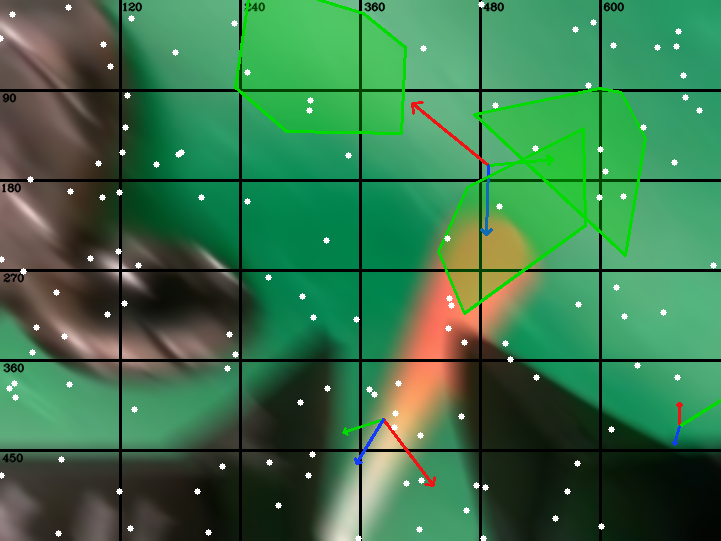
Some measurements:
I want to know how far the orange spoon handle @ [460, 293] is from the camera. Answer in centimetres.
Approximately 13.5 centimetres.
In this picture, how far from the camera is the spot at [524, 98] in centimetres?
Approximately 12.6 centimetres.
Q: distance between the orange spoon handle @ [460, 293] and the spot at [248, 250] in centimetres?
Approximately 5.9 centimetres.
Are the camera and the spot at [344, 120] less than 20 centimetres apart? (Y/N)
Y.
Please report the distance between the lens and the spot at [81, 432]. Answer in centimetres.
Approximately 13.5 centimetres.
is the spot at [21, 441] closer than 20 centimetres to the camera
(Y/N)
Y.
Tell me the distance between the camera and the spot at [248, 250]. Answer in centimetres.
Approximately 12.8 centimetres.
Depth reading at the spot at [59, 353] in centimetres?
Approximately 11.8 centimetres.
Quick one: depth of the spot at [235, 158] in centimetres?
Approximately 12.2 centimetres.
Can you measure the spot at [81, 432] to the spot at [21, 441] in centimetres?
Approximately 1.8 centimetres.
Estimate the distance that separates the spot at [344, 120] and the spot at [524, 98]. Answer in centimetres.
Approximately 4.7 centimetres.
